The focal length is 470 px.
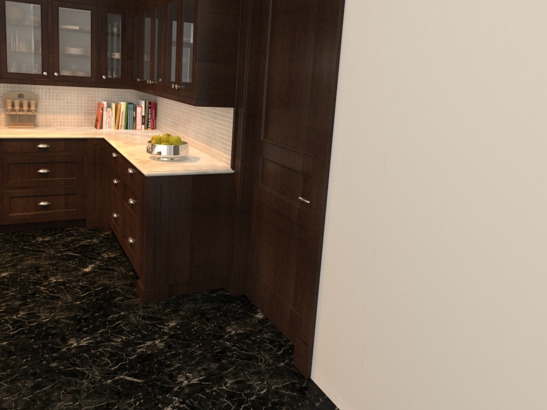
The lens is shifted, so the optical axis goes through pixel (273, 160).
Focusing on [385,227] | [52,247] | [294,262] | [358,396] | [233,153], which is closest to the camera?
[385,227]

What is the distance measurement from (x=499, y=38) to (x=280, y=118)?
1.60 metres

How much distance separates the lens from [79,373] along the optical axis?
243 cm

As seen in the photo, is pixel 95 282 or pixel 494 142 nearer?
pixel 494 142

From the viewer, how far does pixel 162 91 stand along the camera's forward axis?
12.5 feet

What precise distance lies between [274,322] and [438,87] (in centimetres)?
195

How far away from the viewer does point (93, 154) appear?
4482 mm

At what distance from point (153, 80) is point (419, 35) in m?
2.80

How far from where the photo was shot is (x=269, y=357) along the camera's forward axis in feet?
8.77

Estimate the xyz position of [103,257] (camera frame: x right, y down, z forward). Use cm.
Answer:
(-141, 80, 392)

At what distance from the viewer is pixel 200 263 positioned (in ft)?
11.0

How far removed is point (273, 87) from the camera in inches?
118

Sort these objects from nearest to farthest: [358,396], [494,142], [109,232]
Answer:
[494,142], [358,396], [109,232]

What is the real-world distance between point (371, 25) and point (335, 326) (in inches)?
56.1

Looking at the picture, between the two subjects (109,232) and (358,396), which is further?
(109,232)

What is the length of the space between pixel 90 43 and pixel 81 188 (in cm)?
140

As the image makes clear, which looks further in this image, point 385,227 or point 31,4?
point 31,4

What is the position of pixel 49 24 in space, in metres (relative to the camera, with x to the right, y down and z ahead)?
(-2.08, -1.27, 4.38)

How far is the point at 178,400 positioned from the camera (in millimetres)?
2278

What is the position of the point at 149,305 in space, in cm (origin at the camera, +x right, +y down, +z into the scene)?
(-83, 97, 318)

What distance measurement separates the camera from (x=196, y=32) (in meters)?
3.08

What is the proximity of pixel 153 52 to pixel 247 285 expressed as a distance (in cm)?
211

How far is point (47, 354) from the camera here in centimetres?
257
